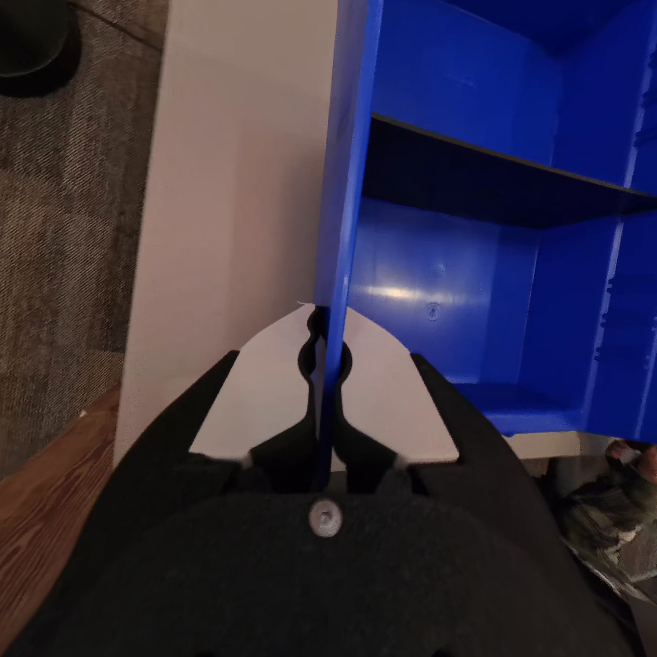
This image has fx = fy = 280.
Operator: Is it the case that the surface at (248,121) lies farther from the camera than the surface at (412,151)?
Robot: yes
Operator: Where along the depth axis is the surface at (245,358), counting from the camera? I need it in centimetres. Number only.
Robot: 9.1
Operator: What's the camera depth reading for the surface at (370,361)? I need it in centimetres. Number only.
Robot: 9.2
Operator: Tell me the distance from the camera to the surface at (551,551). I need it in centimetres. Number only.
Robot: 4.9
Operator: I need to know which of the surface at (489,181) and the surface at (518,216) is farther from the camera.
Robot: surface at (518,216)
